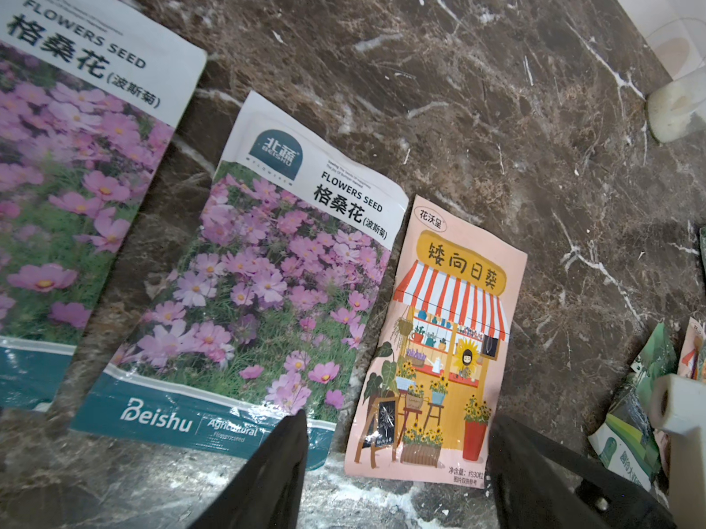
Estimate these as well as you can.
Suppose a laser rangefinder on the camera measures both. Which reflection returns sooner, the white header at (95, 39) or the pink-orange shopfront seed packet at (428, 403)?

The white header.

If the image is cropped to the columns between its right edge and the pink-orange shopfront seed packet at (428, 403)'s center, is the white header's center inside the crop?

No.

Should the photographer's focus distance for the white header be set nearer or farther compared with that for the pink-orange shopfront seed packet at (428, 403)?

Nearer.

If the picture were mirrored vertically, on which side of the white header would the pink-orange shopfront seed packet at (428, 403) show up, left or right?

Right.

